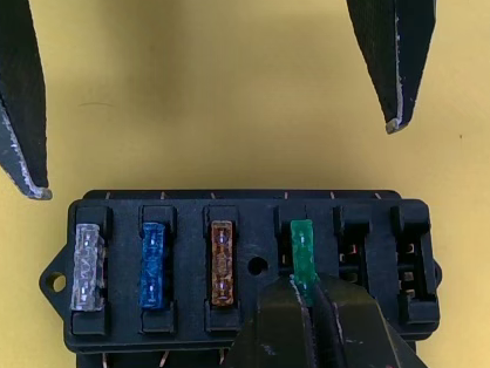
(1) longest dimension the grey fuse at (88, 299)
Reply in plain English.
Solution: It's about 0.8 inches long.
(2) Give me the range from the camera to the red fuse at (223, 287). Reply in plain English.
Solution: Roughly 4.2 inches.
